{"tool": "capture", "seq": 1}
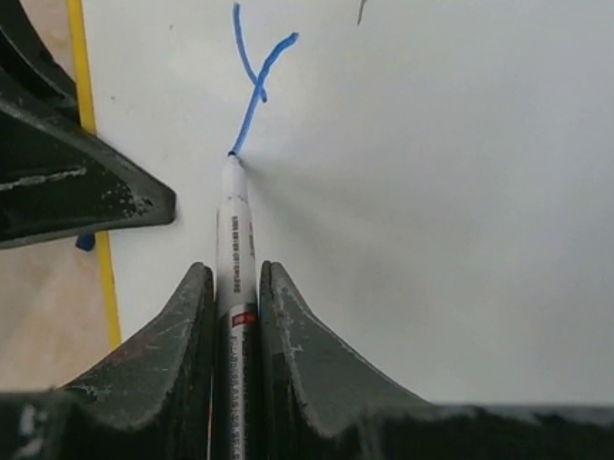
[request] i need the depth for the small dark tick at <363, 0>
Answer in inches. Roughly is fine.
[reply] 6 in
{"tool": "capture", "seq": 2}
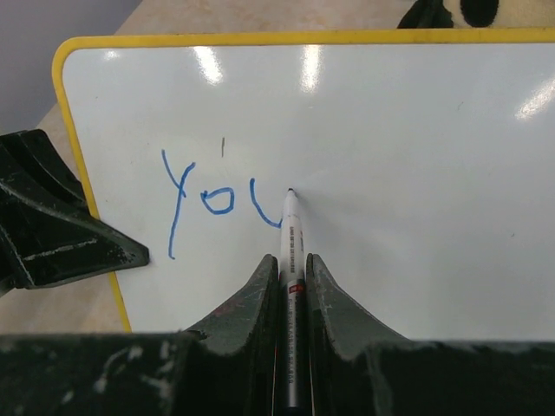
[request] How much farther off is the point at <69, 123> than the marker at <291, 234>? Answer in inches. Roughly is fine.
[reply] 3 in
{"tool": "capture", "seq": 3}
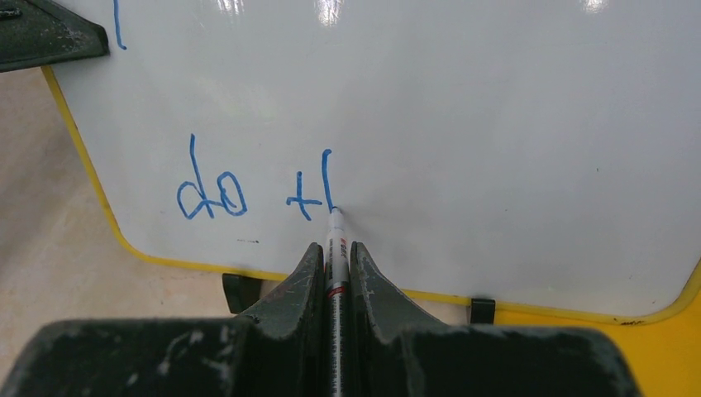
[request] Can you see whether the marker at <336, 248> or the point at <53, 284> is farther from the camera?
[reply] The point at <53, 284>
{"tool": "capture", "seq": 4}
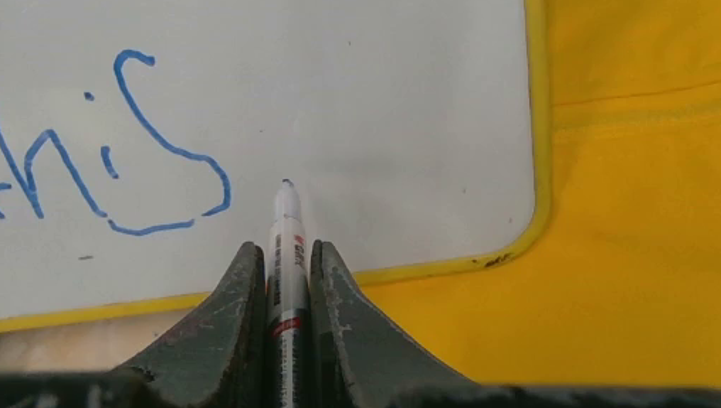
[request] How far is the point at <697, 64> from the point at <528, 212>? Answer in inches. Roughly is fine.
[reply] 3 in
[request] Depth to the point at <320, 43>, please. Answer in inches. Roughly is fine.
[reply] 8 in
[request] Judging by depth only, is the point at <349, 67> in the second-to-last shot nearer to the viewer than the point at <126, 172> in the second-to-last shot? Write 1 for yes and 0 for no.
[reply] 1
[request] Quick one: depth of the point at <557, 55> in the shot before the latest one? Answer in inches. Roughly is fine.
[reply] 6 in
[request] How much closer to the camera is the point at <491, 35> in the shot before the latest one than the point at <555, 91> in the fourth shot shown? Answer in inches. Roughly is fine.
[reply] 4 in
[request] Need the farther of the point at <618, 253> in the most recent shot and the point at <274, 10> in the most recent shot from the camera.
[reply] The point at <618, 253> in the most recent shot
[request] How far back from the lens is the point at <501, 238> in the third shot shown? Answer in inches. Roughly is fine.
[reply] 7 in
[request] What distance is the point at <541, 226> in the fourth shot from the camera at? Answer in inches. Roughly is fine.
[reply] 9 in
